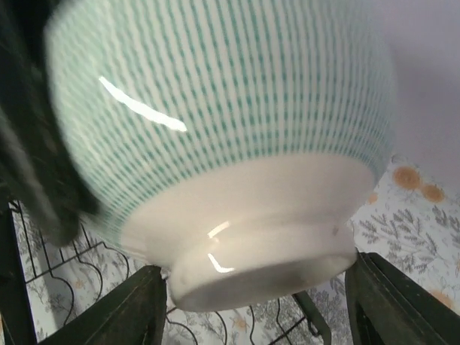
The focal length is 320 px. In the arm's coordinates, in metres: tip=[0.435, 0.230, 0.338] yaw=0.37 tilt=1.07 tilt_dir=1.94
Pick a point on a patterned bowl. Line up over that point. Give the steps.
Patterned bowl: at (223, 85)
Going straight down, the gripper lands at: (254, 282)
Offset right in the image ≈ -0.005 m
Offset up in the image ≈ 0.018 m
Image right, in the arm's axes = (cos(yaw), sin(yaw)) = (cos(0.37), sin(0.37)) = (0.932, 0.362)
Image up, in the arm's axes = (-sin(yaw), cos(yaw)) = (-0.362, 0.932)
Move = offset right × image right + offset up × image up = -0.005 × (0.932, 0.362) + 0.018 × (-0.362, 0.932) = (-0.011, 0.015) m
New position = tip + move = (0.435, 0.230) + (-0.011, 0.015) = (0.424, 0.245) m
Distance to move = √((-0.011)² + 0.015²) = 0.019 m
Lined up already (within 0.02 m)? 0.019 < 0.02, so yes
